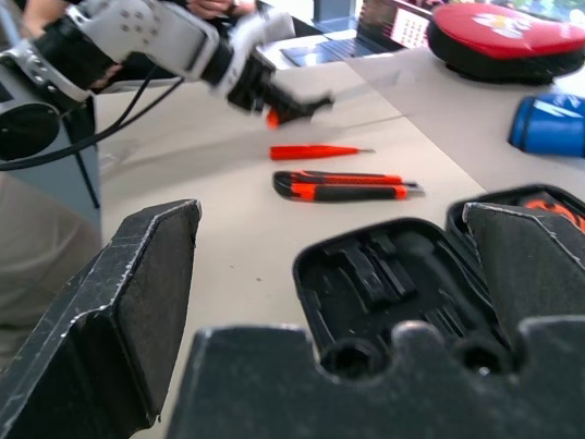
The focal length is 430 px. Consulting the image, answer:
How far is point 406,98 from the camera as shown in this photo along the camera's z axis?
596mm

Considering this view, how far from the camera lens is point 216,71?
1.290ft

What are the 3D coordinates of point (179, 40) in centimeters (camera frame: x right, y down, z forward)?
(-9.9, -15.6, 37.1)

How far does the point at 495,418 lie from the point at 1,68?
1.394 ft

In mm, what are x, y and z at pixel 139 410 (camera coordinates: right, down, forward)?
(-23, 29, 67)

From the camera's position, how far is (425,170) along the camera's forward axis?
0.46m

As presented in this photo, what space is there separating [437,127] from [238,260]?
0.32 m

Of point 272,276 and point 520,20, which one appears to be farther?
point 520,20

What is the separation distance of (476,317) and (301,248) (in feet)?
0.50

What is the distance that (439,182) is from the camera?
44.5 cm

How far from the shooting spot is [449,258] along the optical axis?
1.114ft

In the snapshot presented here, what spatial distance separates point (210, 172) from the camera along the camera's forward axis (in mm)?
472

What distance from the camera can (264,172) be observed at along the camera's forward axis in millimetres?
471

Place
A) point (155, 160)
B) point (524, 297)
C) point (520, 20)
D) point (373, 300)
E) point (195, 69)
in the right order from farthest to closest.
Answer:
point (520, 20), point (155, 160), point (195, 69), point (373, 300), point (524, 297)

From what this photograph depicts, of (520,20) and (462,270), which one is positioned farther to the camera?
(520,20)

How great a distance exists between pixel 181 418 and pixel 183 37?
382 mm

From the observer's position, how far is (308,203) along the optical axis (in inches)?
16.90

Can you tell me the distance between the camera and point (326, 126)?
543 mm

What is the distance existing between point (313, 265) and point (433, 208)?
0.14 meters

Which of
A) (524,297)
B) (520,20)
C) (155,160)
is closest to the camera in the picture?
(524,297)

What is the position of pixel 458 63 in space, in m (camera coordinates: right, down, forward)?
(0.238, -0.224, 0.600)

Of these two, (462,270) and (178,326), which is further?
(462,270)

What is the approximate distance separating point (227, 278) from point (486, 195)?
255mm
